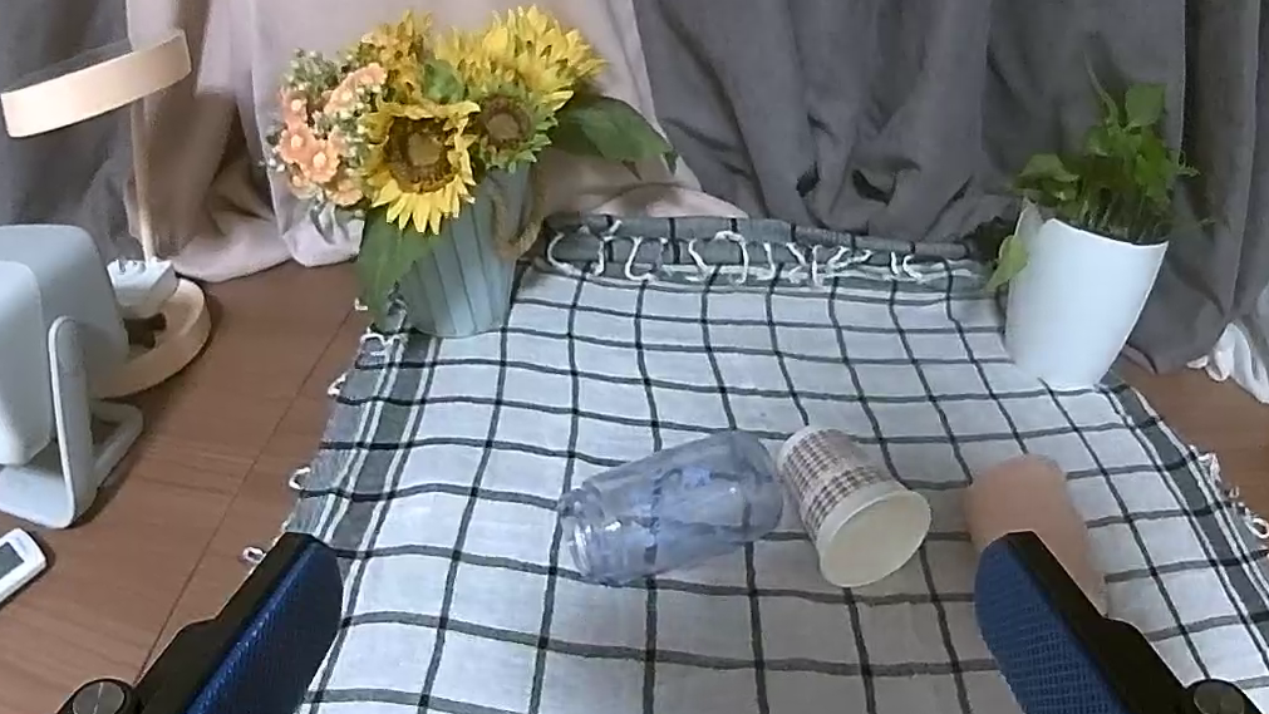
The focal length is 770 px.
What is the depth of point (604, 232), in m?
0.742
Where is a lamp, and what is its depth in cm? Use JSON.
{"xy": [112, 77], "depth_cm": 44.3}
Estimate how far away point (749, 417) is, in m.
0.571
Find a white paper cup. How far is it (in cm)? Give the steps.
Position in the image: (865, 523)
Edges: (803, 521), (894, 480)
Size in pixels = √((894 - 803)² + (521 - 480)²) = 100 px
Actual size ≈ 5.7 cm
Depth = focal length × actual size / size in pixels = 770 × 5.7 / 100 = 43.9 cm
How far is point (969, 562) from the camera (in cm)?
44.4
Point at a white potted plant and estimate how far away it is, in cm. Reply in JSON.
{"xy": [1081, 257], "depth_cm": 54.5}
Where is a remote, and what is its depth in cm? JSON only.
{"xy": [21, 564], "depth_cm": 36.5}
